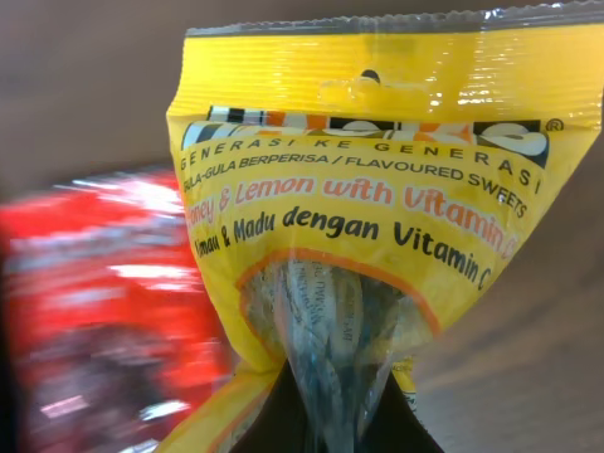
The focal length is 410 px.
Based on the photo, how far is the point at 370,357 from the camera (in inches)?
2.68

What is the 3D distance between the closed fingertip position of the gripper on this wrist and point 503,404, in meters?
0.131

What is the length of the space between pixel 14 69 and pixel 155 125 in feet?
0.370

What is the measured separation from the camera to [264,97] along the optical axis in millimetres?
112

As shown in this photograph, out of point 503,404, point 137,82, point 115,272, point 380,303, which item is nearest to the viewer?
point 380,303

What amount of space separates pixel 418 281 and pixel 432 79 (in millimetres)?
52

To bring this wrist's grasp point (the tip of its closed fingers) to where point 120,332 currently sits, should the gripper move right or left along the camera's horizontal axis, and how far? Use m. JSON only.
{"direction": "left", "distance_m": 0.091}

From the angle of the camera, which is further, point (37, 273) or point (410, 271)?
point (37, 273)

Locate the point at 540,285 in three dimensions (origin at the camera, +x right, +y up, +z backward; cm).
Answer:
(11.2, -2.7, -18.3)

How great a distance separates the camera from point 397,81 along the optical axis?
9.9cm

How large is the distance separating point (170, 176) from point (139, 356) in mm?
91

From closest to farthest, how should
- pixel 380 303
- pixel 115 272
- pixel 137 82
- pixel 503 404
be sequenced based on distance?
pixel 380 303 < pixel 503 404 < pixel 115 272 < pixel 137 82

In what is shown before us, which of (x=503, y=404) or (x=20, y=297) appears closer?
(x=503, y=404)

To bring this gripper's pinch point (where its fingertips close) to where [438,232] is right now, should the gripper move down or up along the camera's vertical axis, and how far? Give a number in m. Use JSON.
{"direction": "up", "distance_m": 0.033}

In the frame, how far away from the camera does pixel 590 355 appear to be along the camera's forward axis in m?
0.175

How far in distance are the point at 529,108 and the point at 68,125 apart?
26.0 cm

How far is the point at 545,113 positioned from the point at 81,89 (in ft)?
0.862

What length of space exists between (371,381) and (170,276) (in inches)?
6.04

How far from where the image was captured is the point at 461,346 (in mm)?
188

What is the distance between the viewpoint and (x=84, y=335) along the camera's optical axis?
200 millimetres

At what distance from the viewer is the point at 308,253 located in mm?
78

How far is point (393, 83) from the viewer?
9.9cm

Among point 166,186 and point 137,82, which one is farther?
point 137,82

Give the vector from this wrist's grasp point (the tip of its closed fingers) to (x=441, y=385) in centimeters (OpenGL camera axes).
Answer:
(6.0, -4.1, -9.4)

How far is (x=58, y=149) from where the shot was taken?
0.844 feet

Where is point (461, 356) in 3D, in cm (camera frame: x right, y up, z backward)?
(7.5, -6.1, -18.8)

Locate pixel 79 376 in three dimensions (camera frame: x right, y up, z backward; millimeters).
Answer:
(-104, -71, -198)
